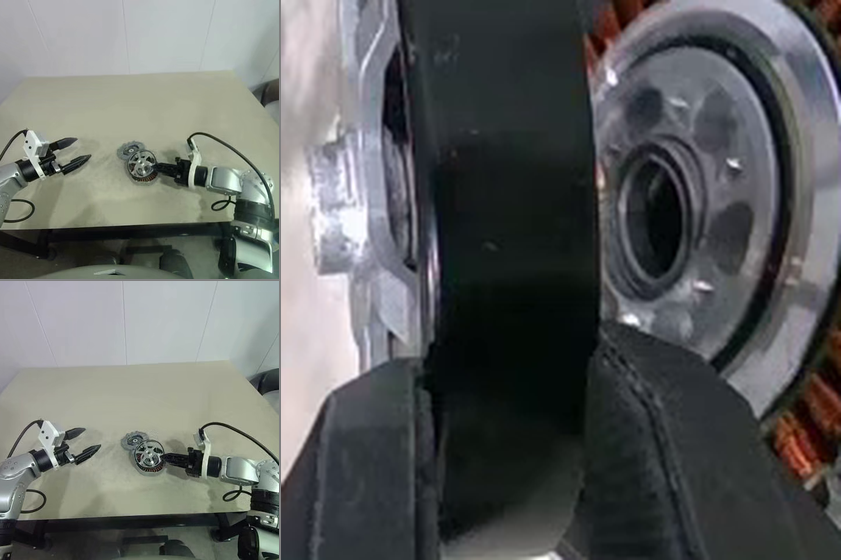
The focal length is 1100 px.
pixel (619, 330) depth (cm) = 9.5
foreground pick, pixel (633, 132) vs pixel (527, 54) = pixel (527, 54)
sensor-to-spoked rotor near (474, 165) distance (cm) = 8.9
